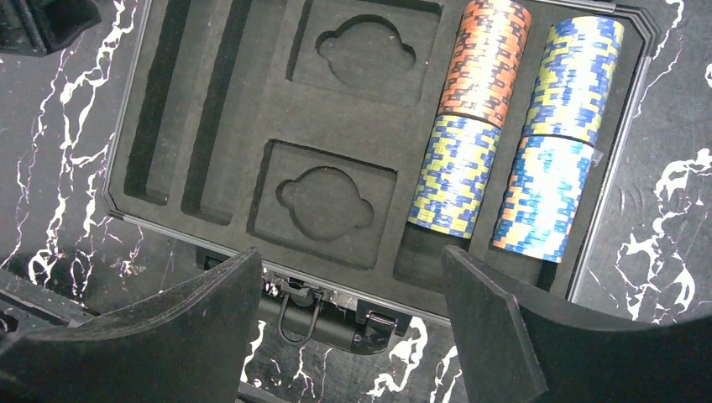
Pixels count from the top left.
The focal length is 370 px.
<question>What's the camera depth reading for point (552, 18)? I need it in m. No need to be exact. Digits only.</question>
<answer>0.21</answer>
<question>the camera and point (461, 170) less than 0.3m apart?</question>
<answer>yes</answer>
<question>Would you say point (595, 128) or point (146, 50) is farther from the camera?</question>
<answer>point (146, 50)</answer>
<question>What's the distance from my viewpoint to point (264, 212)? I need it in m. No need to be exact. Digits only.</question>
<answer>0.26</answer>
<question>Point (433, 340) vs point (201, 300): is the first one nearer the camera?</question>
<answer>no</answer>
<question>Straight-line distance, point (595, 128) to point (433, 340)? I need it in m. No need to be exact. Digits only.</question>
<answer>0.18</answer>
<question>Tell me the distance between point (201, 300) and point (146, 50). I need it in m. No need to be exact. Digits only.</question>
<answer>0.25</answer>
